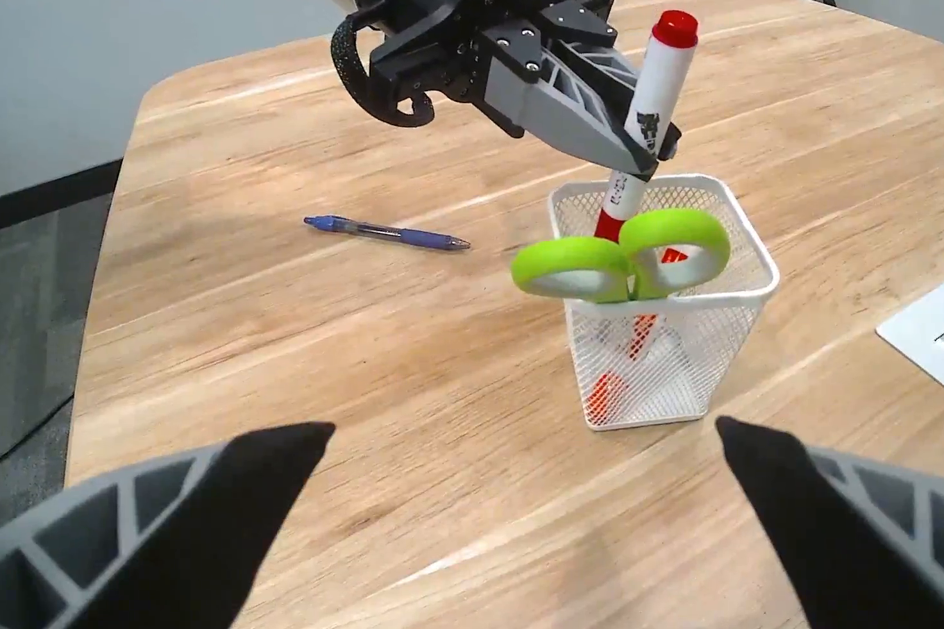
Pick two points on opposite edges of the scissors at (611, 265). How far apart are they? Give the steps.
Real size ~ 7.5 cm
Edge pixels: (524, 290), (726, 234)
Size in the image = sqrt((726 - 524)**2 + (290 - 234)**2) = 210 px
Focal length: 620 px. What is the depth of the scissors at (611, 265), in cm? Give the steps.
Distance = focal length * real size / size in the image = 620 * 7.5 / 210 = 22.1 cm
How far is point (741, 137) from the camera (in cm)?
59.4
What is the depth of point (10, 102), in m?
1.673
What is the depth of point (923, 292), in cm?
41.8
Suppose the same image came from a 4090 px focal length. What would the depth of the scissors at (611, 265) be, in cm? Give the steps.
Distance = focal length * real size / size in the image = 4090 * 7.5 / 210 = 146.1 cm
